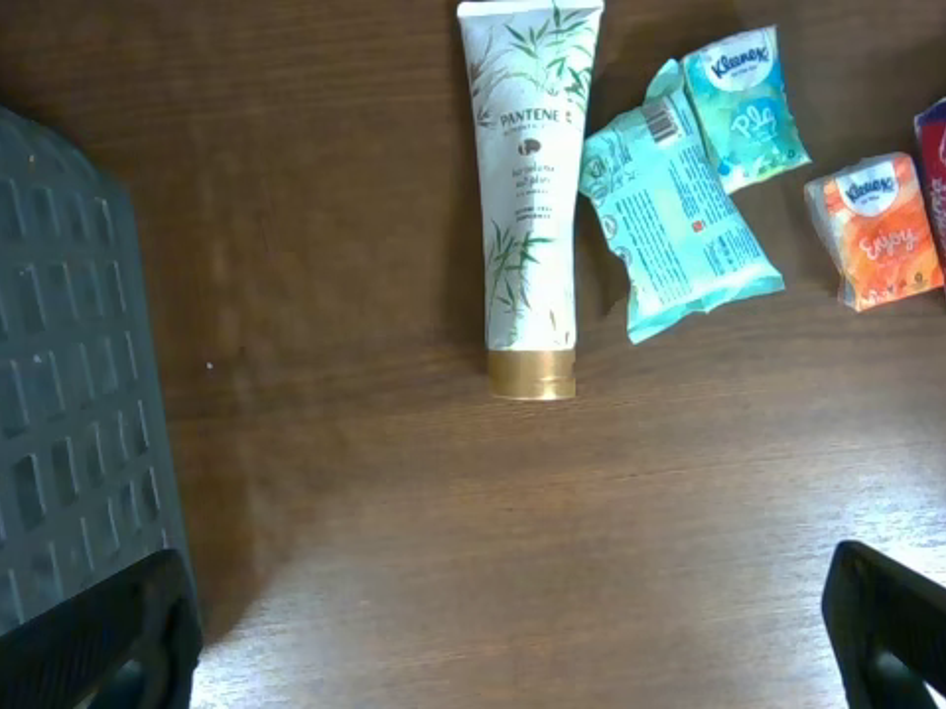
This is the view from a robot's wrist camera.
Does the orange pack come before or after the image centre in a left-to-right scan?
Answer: after
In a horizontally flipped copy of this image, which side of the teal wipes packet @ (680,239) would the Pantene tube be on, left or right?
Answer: right
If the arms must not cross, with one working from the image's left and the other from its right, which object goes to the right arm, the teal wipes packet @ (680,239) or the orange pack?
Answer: the orange pack
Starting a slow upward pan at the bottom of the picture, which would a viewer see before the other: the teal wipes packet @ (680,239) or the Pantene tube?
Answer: the teal wipes packet
